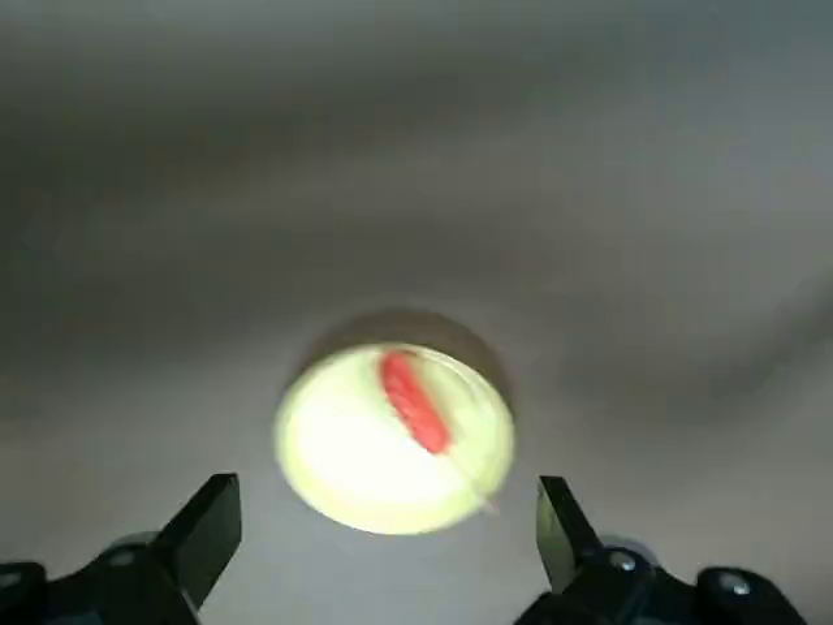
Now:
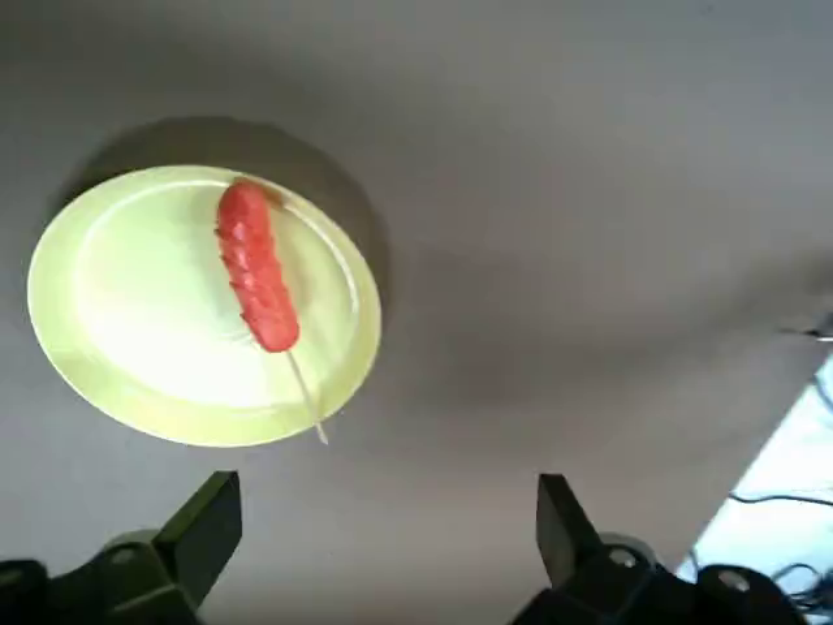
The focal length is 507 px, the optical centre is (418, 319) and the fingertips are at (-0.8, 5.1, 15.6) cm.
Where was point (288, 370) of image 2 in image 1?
[451, 465]
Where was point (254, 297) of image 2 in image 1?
[416, 421]
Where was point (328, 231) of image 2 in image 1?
[450, 362]
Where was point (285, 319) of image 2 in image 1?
[440, 430]
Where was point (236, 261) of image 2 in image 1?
[399, 401]
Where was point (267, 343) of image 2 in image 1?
[432, 449]
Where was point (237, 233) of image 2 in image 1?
[396, 384]
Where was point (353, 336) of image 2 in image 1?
[492, 429]
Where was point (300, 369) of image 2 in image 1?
[460, 462]
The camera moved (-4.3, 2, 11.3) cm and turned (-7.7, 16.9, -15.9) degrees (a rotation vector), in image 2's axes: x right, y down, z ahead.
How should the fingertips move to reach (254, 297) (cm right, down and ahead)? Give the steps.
Match in image 1: (416, 421)
Lens distortion: small
With the camera's turn undone = (416, 421) rotated by (7.7, -16.9, 15.9) degrees = (245, 330)
Disparity in y = 330 - 297 = 33 px
Pixels from centre = 330 - 319 = 11 px
Depth = (focal length * move down - pixels from centre * move ahead) / disparity = (507 * 2 - 11 * 11.3) / 33 = (1014 - 124.3) / 33 = 889.7 / 33 = 27.0 cm
Right of the camera = (x - centre x) * depth / focal length = (254 - 418) * 27.0 / 507 = -8.7 cm
Down from the camera = (y - centre y) * depth / focal length = (297 - 319) * 27.0 / 507 = -1.2 cm
Offset = (right, down, depth) - fingertips = (-8.7, -1.2, 27.0) - (-0.8, 5.1, 15.6) = (-7.9, -6.3, 11.4) cm
Between the fingers? no
